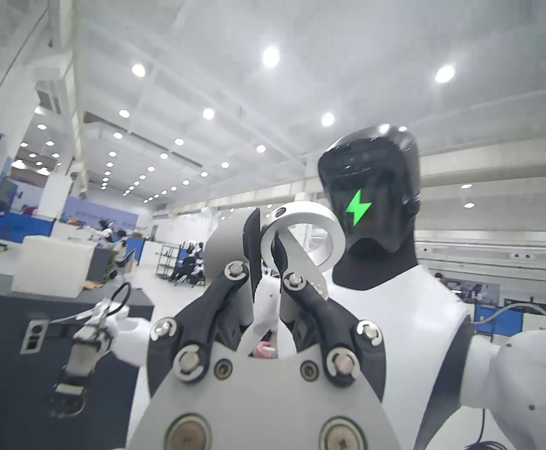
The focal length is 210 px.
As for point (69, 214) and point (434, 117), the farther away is point (69, 214).
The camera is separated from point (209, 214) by 7.2 meters.
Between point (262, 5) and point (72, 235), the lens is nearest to point (262, 5).
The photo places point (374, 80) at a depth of 2.9 meters.
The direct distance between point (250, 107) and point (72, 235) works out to 4.4 meters.
